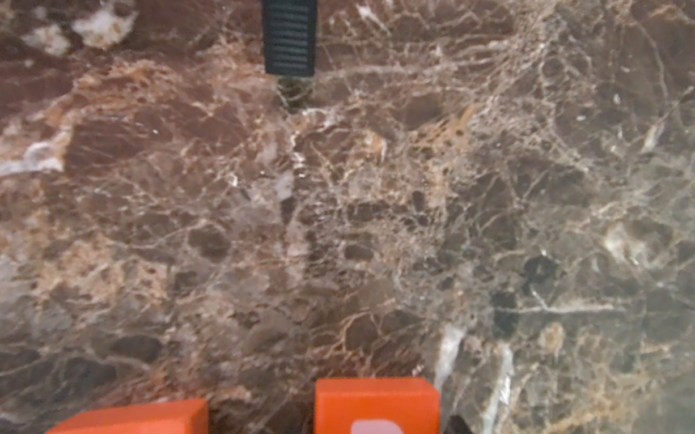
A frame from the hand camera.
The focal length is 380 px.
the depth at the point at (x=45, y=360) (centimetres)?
9.8
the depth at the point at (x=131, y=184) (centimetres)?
10.6
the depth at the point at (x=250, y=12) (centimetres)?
11.7
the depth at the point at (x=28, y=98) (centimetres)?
10.8
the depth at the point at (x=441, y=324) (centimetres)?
10.7
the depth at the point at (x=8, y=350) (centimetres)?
9.8
